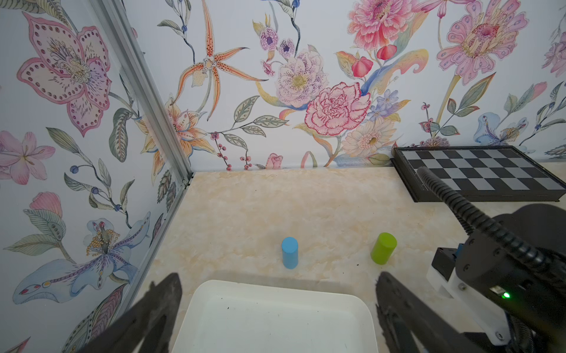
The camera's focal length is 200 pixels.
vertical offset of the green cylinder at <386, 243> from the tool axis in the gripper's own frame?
Go 16.8 cm down.
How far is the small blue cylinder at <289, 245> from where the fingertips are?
Around 26.3 cm, I'd say.
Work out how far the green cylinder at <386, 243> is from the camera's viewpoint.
Looks like 34.0 cm.
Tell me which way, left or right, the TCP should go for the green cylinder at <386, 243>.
Confirmed: right.
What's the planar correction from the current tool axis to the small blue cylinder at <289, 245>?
Go 1.7 cm right and 17.7 cm down.
